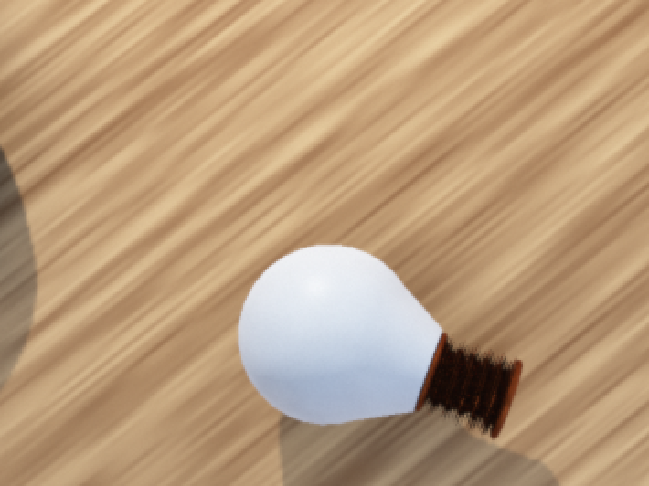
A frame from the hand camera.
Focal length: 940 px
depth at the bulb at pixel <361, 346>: 10.4 inches
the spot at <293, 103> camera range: 12.8 inches
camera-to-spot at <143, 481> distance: 12.6 inches
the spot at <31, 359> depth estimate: 13.0 inches
